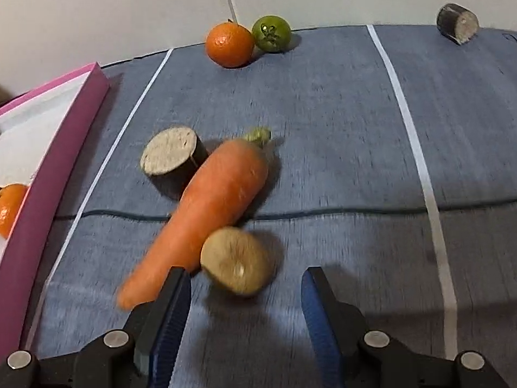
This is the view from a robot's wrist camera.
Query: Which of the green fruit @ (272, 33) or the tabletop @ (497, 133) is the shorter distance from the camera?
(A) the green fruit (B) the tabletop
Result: (B)
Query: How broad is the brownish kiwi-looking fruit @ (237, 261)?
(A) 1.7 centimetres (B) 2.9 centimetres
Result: (B)
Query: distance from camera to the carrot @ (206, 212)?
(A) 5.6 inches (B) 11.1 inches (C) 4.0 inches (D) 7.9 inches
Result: (A)
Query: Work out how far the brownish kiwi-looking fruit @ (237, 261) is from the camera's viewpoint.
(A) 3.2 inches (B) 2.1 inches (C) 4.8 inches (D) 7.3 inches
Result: (C)
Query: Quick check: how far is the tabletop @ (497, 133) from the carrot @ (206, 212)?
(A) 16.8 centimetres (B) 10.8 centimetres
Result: (A)
